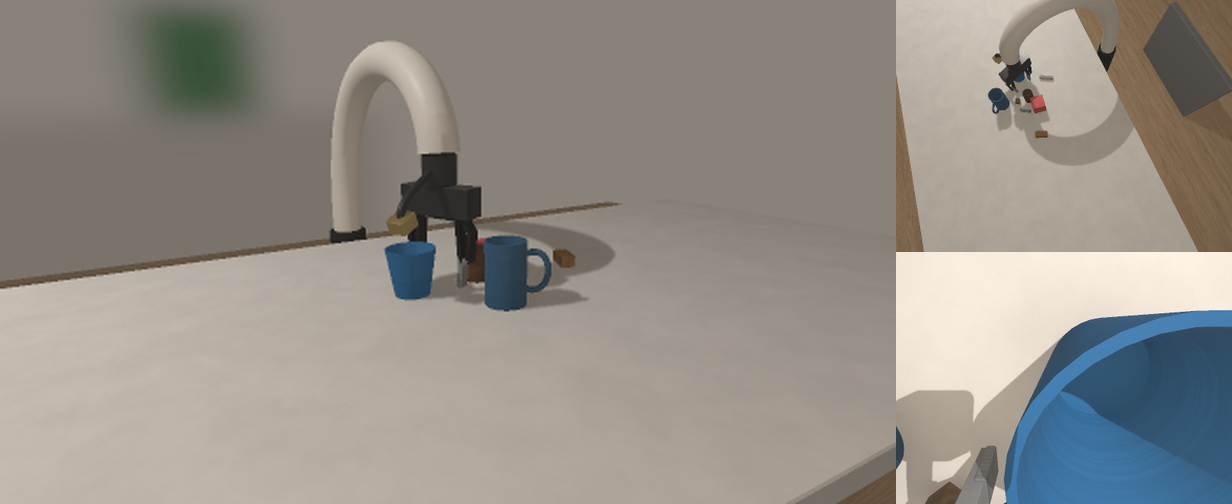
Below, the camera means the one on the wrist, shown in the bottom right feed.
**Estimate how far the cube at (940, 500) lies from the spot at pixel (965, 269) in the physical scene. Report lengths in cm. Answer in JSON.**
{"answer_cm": 13.5}

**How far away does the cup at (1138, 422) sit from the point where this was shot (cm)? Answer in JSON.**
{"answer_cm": 12.6}

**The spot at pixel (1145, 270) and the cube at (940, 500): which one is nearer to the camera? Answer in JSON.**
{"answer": "spot at pixel (1145, 270)"}

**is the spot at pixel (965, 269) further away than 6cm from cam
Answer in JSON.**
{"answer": true}

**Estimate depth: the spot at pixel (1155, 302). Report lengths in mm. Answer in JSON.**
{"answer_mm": 121}

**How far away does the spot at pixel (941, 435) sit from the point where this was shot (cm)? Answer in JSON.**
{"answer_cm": 14.1}

